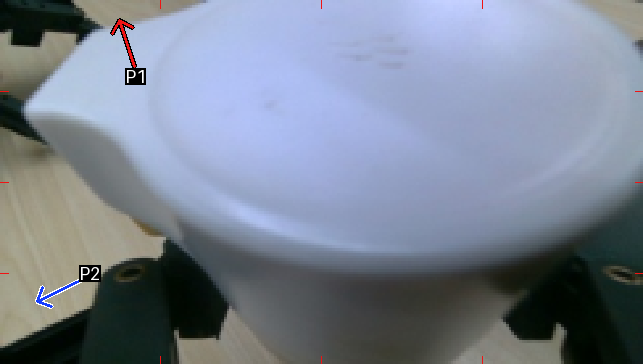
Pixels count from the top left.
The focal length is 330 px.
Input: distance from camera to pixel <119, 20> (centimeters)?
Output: 37.9 cm
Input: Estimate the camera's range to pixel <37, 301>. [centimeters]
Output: 16.4 cm
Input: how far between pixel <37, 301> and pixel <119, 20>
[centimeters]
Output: 34.0 cm
